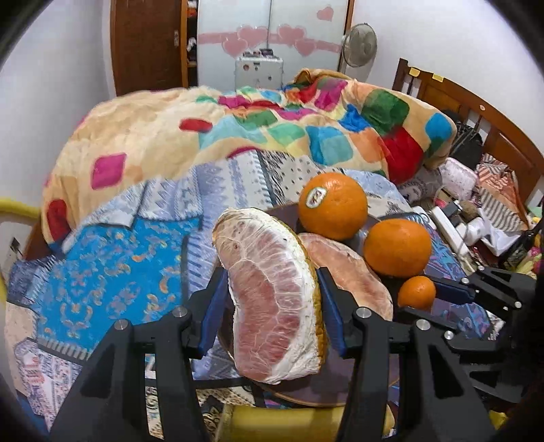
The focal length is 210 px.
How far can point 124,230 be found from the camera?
0.255 meters

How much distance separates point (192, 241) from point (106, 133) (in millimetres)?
452

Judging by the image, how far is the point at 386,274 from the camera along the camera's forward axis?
147 mm

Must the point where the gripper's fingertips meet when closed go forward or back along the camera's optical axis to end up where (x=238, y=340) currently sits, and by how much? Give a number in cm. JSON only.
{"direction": "back", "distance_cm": 2.9}

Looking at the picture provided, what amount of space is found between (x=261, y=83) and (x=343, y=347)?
163.3 cm

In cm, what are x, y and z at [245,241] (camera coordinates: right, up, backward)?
(-1.6, -1.3, -12.2)

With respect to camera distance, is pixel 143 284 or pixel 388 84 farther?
pixel 388 84

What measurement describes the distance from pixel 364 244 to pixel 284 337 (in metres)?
0.108

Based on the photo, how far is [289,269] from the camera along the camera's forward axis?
0.341ft

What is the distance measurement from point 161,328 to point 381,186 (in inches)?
19.95

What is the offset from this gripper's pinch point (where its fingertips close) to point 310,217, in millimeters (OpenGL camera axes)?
(33, 37, -48)

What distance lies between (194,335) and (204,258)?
0.407 feet

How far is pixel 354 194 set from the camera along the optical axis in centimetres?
17.5

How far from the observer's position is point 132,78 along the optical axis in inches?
60.26

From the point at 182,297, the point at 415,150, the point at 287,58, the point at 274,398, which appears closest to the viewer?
the point at 274,398

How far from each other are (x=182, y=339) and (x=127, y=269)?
0.483 ft

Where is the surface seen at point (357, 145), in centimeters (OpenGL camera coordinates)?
(21.0, 18.2, -46.4)

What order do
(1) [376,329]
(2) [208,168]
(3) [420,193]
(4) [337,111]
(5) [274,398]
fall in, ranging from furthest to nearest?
(4) [337,111], (3) [420,193], (2) [208,168], (5) [274,398], (1) [376,329]

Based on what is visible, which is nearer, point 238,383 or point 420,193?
point 238,383

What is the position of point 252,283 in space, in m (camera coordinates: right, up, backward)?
(-0.011, -0.035, -0.110)

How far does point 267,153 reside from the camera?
0.341 m

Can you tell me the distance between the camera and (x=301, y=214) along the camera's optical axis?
18.6cm

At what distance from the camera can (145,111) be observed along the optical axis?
0.482m

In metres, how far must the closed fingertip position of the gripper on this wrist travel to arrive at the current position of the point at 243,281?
0.023

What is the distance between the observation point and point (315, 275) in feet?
0.348

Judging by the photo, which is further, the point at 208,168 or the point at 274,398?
the point at 208,168

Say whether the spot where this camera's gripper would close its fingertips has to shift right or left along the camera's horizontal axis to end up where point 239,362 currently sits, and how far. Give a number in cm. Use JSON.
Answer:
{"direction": "left", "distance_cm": 1.8}
